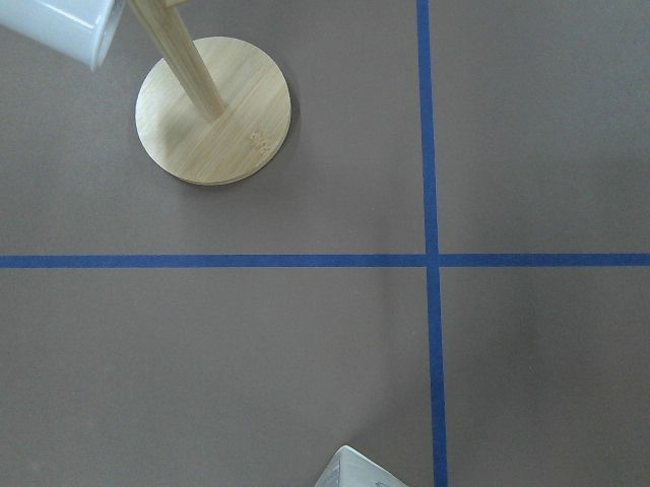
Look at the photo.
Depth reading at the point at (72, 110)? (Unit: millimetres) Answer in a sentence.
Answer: The distance from the camera to the point at (72, 110) is 403 millimeters.
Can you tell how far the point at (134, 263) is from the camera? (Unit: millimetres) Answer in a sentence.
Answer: The depth of the point at (134, 263) is 378 millimeters.
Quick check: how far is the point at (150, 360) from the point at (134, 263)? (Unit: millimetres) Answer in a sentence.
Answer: The actual distance between the point at (150, 360) and the point at (134, 263) is close to 78 millimeters.
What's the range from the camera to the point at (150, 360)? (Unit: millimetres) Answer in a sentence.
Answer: The distance between the lens and the point at (150, 360) is 365 millimeters.
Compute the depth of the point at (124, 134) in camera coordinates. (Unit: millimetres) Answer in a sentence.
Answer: The camera's distance to the point at (124, 134) comes out to 397 millimeters.
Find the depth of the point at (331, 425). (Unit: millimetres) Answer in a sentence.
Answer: The camera is separated from the point at (331, 425) by 352 millimeters.
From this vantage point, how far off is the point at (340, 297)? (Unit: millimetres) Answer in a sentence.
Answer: The camera sees the point at (340, 297) at a depth of 367 millimeters.
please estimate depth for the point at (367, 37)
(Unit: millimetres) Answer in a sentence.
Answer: The distance from the camera to the point at (367, 37) is 404 millimeters.
